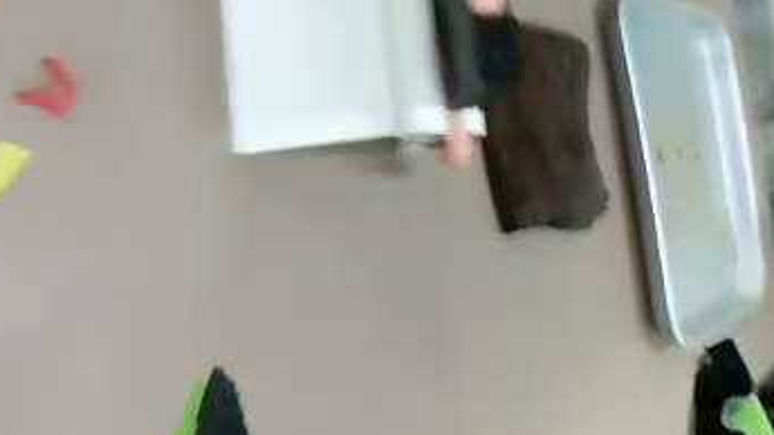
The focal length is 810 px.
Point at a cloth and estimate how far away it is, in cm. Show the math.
Pixel: (541, 162)
Opposite edges: (525, 25), (552, 227)
Apparent size = √((552 − 525)² + (227 − 25)²) = 204 px
True size ≈ 15.8 cm
Distance from the camera = focal length × true size ÷ apparent size = 810 × 15.8 ÷ 204 = 62.7 cm
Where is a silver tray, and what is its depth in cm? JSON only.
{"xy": [671, 50], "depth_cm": 87.3}
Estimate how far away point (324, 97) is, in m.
0.421
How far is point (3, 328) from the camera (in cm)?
31.2
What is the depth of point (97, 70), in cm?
36.9
